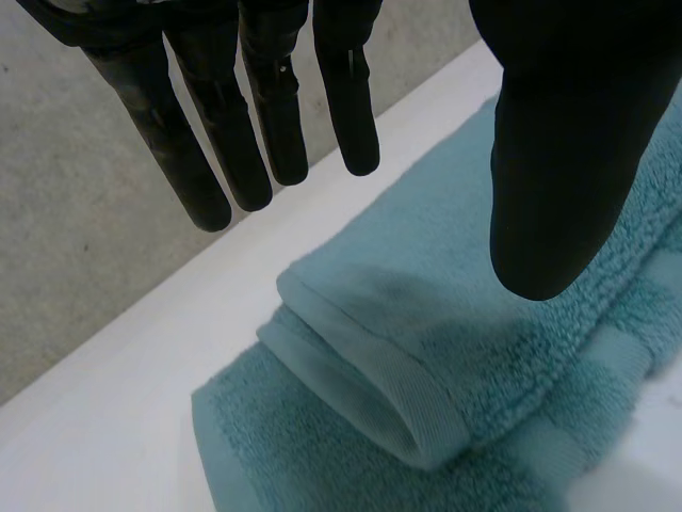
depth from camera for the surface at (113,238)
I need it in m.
Around 0.58m.
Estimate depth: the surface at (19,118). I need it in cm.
Depth: 51cm.
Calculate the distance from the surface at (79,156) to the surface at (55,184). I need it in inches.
I get 2in.
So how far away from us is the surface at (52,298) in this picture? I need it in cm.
It's 55cm away.
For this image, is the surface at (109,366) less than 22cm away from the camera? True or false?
false
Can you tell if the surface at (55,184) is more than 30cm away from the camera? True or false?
true
